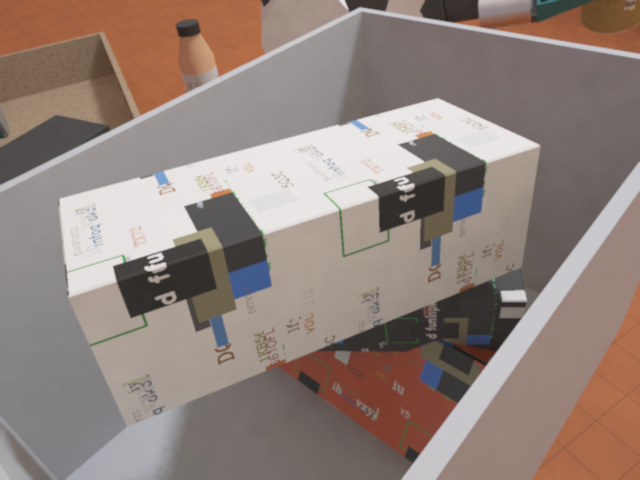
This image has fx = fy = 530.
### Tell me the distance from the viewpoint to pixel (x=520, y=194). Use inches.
10.0 inches

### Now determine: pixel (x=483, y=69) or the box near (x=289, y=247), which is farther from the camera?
Pixel (x=483, y=69)

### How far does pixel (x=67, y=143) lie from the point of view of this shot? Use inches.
28.2 inches

